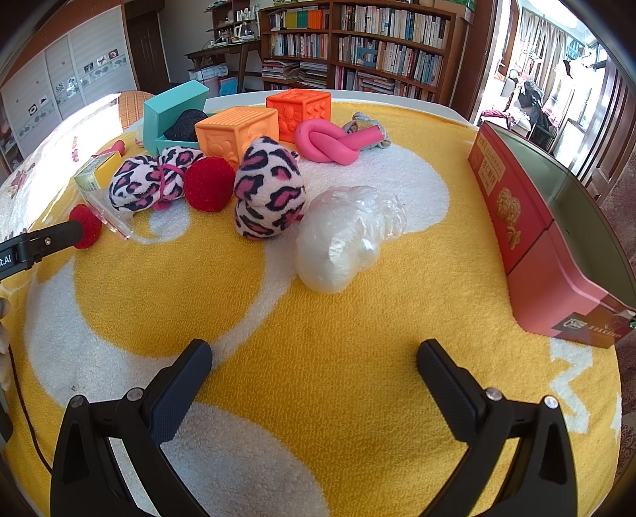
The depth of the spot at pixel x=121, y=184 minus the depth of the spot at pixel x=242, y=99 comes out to -27.3 centimeters.
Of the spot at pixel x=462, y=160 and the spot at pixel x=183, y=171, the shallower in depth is the spot at pixel x=183, y=171.
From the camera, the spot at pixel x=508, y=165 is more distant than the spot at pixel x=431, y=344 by 4.6 centimeters.
